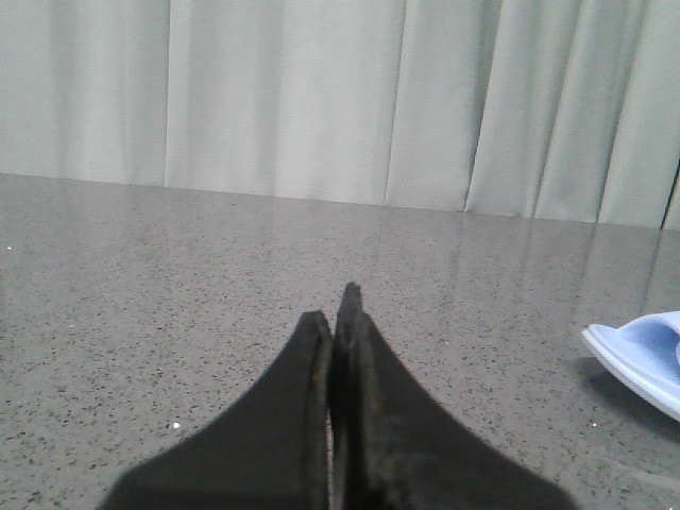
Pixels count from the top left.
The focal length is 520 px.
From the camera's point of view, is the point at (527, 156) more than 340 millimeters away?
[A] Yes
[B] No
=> A
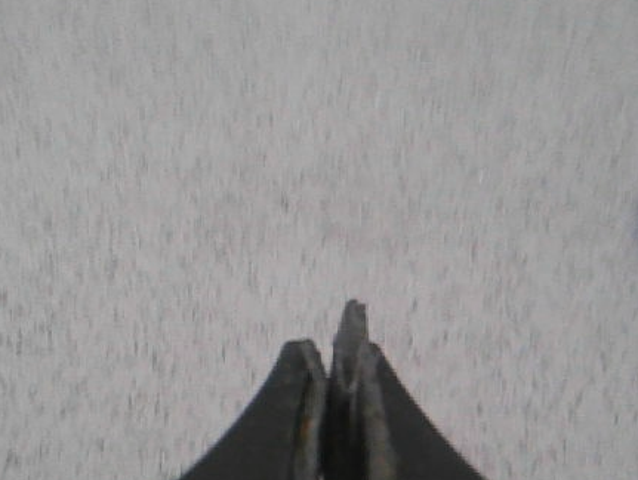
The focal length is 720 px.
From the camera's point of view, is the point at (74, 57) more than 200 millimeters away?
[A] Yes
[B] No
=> A
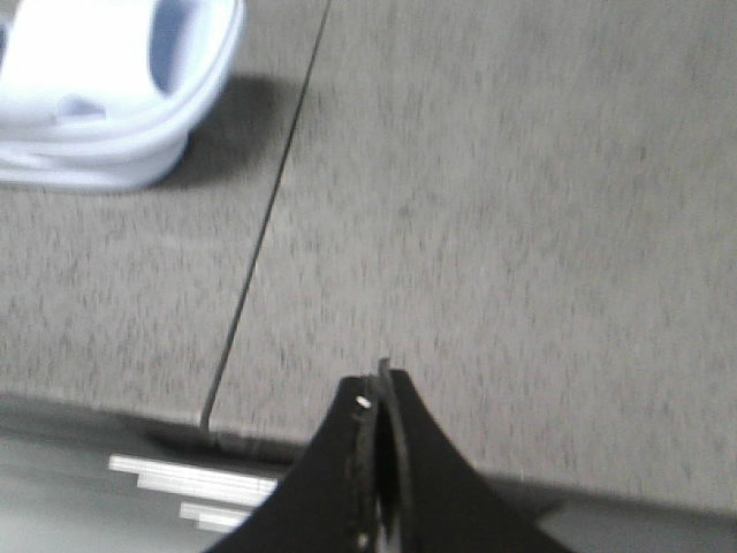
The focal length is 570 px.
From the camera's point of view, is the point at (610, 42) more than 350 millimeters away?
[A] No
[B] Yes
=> B
